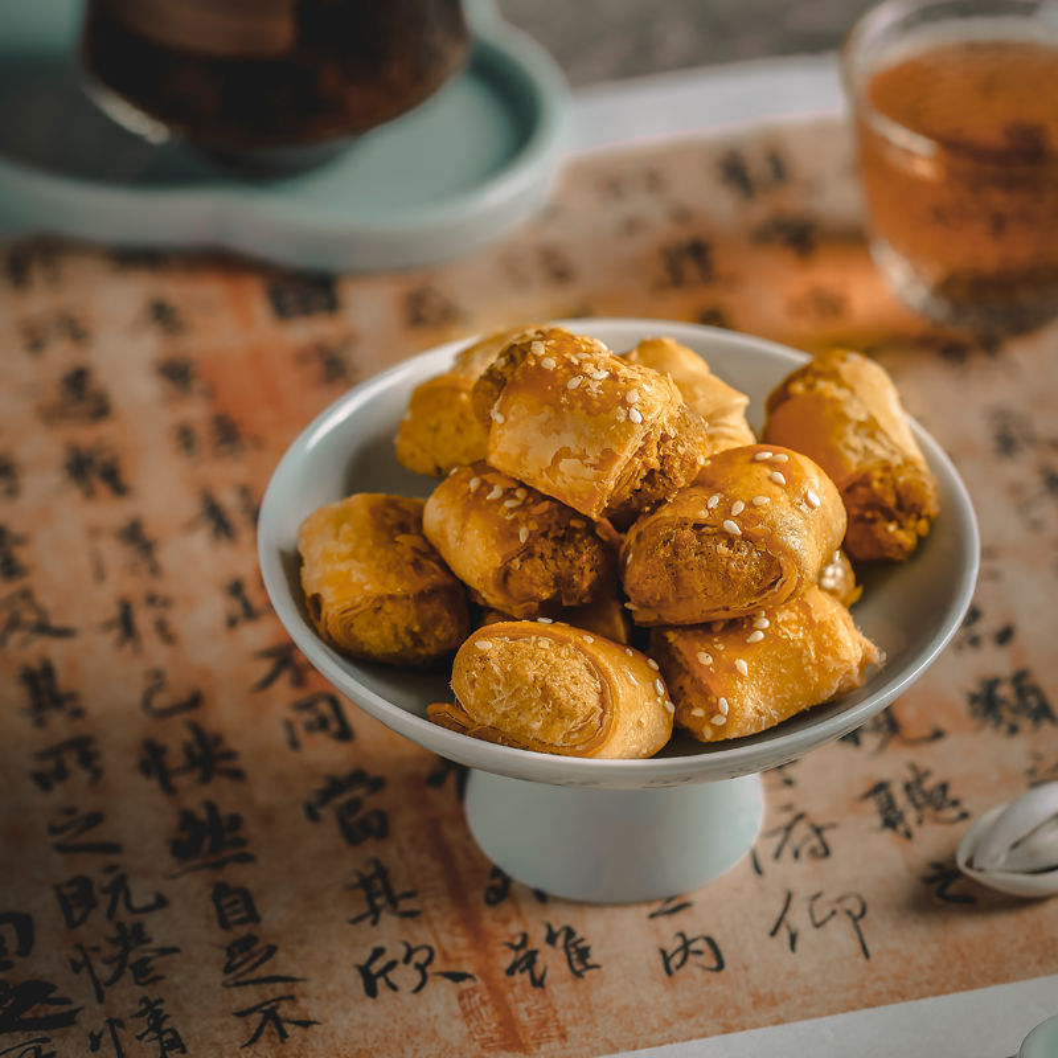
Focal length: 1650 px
Query: Could you check which is nearer to the camera, the pastry roll at (556,693) or the ceramic footed stand at (614,835)? Answer in a sentence.
Result: Pretty sure it's the pastry roll.
Query: Can you tell how far the spot at pixel (849,475) is from the camera? Tell me briefly.
Result: Around 345 mm.
Query: In three-dimensional space, how far apart are the ceramic footed stand at (614,835) and the pastry roll at (556,693)? Answer in a sentence.
Result: They're about 67 mm apart.
Query: From this vantage point, how far off is the stack of pastries at (622,542)? Answer in a sentence.
Result: It's about 335 mm away.
Query: Looking at this photo, what's the depth of the bowl rim at (591,767)? Answer in a sentence.
Result: It's about 302 mm away.
Query: Find the distance between the white pedestal bowl at (581,795) and the bowl rim at (591,767). Answer in a sentence.
Result: My estimate is 53 mm.
Query: Are the camera and the white pedestal bowl at (581,795) more than 200 mm apart?
Result: yes
Query: What depth would a depth sensor at the camera report for the spot at pixel (515,694)? Tell me briefly.
Result: About 307 mm from the camera.
